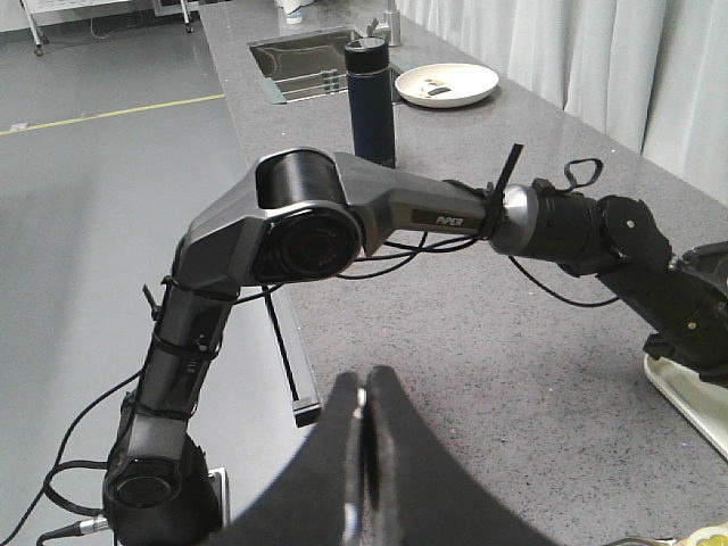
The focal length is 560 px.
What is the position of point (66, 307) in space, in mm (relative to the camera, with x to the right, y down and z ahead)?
(-1106, 180, 2125)

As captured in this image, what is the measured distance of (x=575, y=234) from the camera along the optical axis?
1.390 feet

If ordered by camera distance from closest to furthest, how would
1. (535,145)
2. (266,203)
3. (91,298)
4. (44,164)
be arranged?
1. (266,203)
2. (535,145)
3. (91,298)
4. (44,164)

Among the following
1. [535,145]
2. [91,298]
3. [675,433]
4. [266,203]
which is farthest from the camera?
[91,298]

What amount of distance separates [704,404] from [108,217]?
2.615m

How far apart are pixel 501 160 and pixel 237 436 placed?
3.600 feet

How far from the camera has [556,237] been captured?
16.61 inches

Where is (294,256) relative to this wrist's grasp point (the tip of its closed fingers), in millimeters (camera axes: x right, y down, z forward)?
(-46, -34, 244)

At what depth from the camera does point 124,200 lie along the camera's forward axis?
276.8 centimetres

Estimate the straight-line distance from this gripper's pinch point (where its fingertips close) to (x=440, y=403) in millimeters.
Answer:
468

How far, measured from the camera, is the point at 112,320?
2.041 metres

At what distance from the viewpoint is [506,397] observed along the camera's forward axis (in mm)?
564

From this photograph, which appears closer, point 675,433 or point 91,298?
point 675,433

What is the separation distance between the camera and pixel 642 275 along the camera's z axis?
1.436 feet

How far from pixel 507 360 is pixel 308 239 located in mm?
337

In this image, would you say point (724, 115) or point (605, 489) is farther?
point (724, 115)

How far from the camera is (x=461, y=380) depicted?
0.587m

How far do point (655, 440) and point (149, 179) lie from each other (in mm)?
2838

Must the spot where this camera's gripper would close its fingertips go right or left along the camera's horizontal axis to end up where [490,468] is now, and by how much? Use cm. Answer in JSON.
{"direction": "right", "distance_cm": 11.3}

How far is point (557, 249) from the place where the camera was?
1.409 feet

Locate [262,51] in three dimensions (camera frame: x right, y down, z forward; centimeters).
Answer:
(-29.7, -62.9, 170.2)

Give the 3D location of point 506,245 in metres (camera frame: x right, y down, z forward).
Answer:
(0.114, -0.012, 0.438)

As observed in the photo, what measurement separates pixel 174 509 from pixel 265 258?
28.6cm

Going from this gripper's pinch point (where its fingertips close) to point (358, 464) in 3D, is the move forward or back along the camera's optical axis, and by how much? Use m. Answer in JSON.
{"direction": "back", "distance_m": 0.036}

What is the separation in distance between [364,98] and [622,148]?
1.534ft

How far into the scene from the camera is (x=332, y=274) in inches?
14.64
